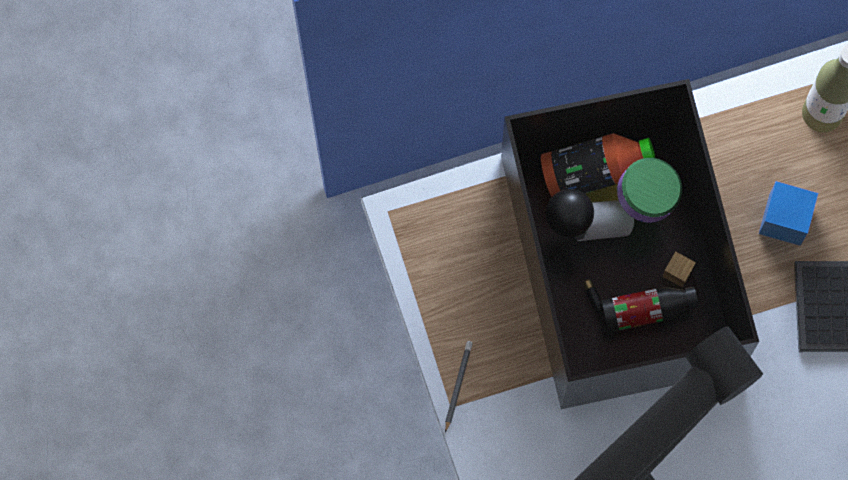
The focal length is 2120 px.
**Question:** What's the camera depth reading for the can near 649,190, in m? Reply in plain English.
**Answer:** In this image, the depth of the can near 649,190 is roughly 2.90 metres.

**Question:** depth of the block near 788,213
(in m) Reply in plain English.
**Answer:** Relative to the camera, the block near 788,213 sits at a depth of 2.97 metres.

**Question:** I need to know: is the bottle near 592,163 over 2 metres from the camera? True or false?
**Answer:** true

**Question:** How far is pixel 743,333 from where the picture was taken, in m? Reply in plain English.
**Answer:** The distance between the camera and pixel 743,333 comes out to 2.87 metres.

**Question:** How far into the scene is pixel 610,129, counting from the camera, in m? Reply in plain English.
**Answer:** Pixel 610,129 has a depth from the camera of 3.03 metres.

**Question:** Report the depth value at pixel 537,358. (in m) Reply in plain English.
**Answer:** Along the camera's viewing axis, pixel 537,358 is 2.97 metres out.

